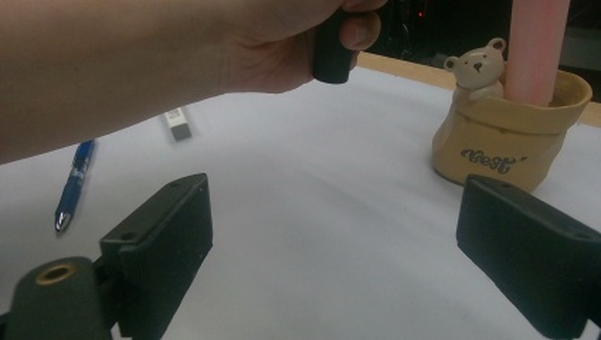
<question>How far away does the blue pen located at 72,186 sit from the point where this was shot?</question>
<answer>27.2 centimeters</answer>
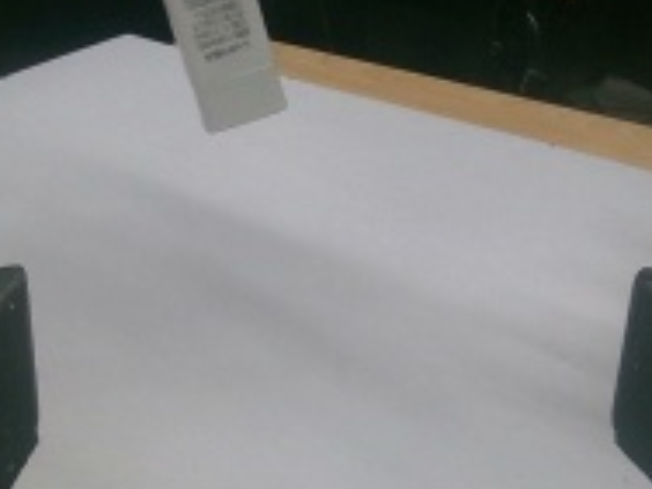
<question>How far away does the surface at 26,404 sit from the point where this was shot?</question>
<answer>8.8 centimeters</answer>
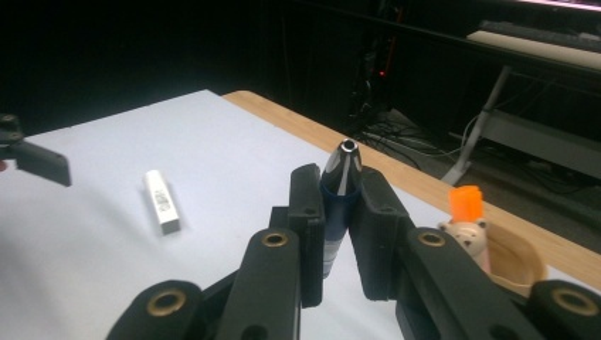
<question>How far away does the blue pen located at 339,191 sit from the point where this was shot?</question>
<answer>8.7 centimeters</answer>
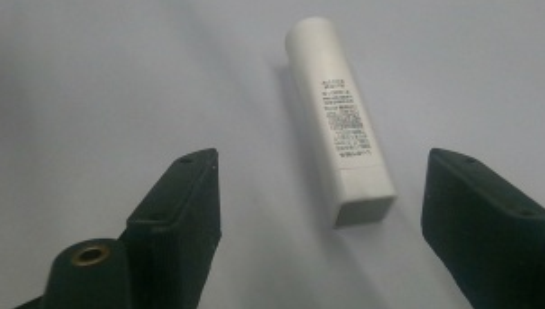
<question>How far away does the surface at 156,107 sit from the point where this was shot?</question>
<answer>17.0 centimeters</answer>
